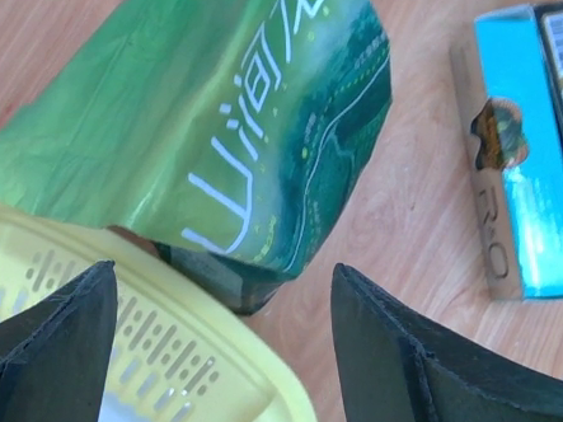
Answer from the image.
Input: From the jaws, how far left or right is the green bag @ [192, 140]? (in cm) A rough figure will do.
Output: left: 1 centimeter
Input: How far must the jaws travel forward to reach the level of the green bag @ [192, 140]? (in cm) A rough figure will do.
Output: 6 centimeters
